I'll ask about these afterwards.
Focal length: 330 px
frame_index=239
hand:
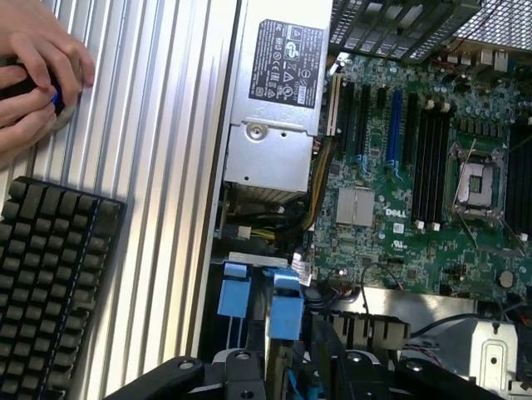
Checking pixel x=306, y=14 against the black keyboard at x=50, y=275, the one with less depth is pixel x=306, y=14.
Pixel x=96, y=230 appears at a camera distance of 0.360 m.
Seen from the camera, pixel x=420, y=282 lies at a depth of 0.392 m.
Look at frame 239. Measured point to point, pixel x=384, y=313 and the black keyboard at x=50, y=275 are 0.386 m apart.
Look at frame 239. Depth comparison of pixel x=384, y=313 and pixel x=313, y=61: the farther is pixel x=384, y=313.
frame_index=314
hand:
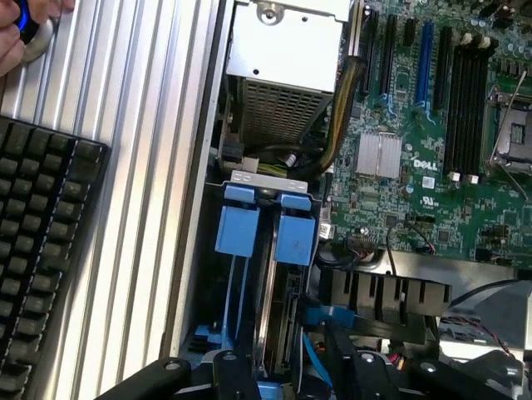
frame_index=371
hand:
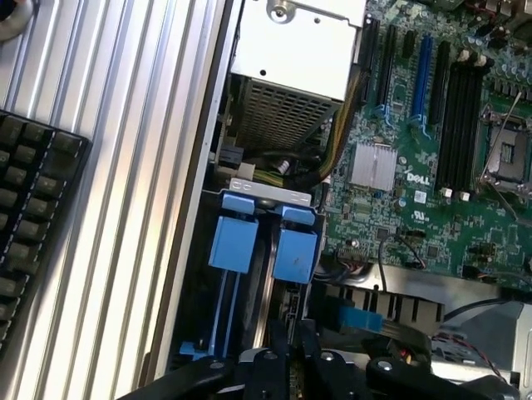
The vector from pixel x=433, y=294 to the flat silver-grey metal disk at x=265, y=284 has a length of 0.253 m.
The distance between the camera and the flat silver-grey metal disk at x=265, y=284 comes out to 0.177 m.
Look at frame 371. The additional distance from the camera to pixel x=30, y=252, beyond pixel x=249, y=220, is 0.094 m.
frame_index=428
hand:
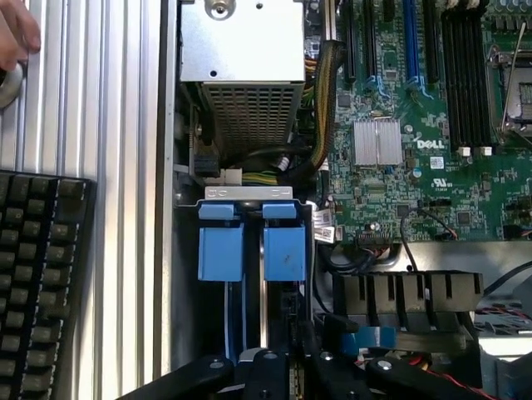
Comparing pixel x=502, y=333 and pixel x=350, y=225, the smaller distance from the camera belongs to pixel x=502, y=333.
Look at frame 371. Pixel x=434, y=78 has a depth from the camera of 0.344 m.
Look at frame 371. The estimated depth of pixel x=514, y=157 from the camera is 0.352 m.
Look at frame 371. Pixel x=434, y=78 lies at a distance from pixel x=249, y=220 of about 0.292 m.
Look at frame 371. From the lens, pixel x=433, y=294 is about 0.346 m away.
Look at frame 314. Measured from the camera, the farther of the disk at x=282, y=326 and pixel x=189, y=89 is pixel x=189, y=89.
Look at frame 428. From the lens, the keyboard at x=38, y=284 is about 0.280 m away.
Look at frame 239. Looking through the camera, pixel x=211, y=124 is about 0.407 m away.
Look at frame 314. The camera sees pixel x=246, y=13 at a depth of 0.182 m.
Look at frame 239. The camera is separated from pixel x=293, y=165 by 0.241 m.
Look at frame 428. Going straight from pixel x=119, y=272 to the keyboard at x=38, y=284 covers 0.066 m.
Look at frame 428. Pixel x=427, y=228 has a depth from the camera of 0.300 m.
